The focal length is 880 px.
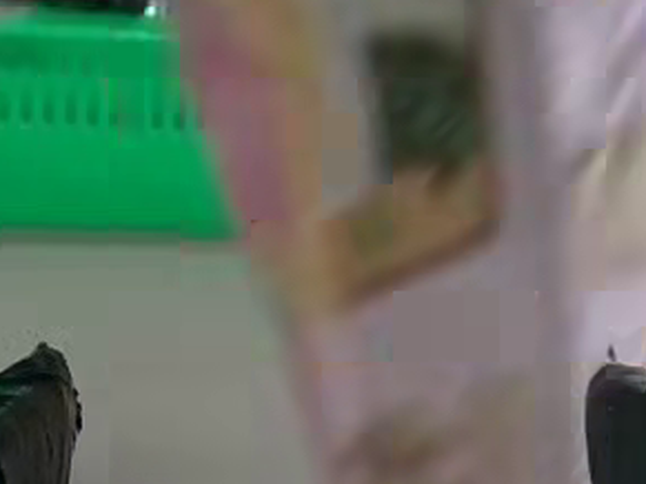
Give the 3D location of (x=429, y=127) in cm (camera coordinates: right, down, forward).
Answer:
(1.5, -1.6, 12.6)

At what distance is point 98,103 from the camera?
520 mm

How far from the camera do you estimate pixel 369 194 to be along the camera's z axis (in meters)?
0.134

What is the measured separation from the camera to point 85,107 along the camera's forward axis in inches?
20.47

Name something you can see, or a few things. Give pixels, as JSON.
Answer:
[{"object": "packet", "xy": [473, 349]}]

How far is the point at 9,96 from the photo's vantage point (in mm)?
506

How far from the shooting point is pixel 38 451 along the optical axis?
8.5 centimetres

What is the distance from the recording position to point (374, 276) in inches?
5.43

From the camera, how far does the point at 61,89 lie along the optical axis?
1.676 feet

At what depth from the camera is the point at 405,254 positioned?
134 millimetres
